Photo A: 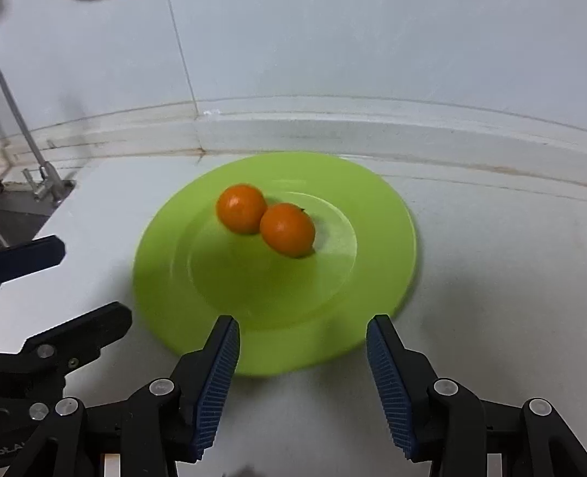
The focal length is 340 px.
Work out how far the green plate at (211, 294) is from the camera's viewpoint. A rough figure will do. 24 centimeters
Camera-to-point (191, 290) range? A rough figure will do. 24 centimeters
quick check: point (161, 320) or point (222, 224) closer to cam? Point (161, 320)
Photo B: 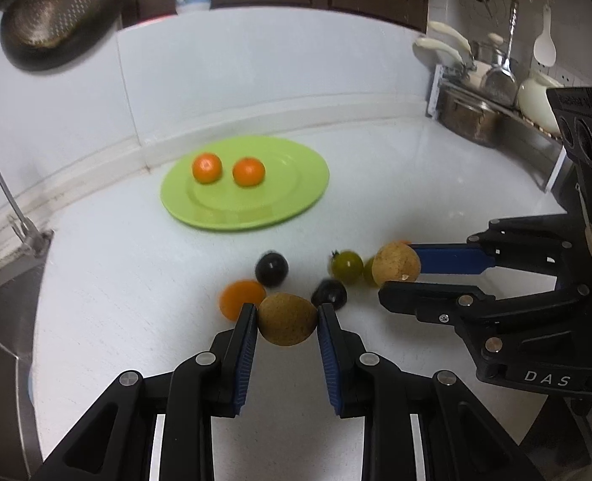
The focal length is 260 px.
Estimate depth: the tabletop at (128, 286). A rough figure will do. 21 centimeters
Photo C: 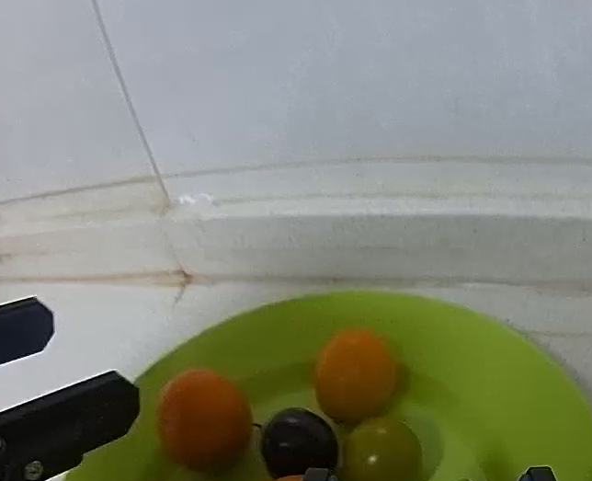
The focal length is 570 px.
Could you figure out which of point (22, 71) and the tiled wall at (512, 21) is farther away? Point (22, 71)
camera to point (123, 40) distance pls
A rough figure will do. 27 centimeters
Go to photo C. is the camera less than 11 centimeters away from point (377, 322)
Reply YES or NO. NO
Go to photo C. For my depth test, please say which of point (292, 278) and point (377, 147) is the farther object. Point (292, 278)
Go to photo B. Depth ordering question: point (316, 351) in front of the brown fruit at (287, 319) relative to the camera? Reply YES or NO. NO
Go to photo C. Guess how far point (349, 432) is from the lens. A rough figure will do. 21 centimeters
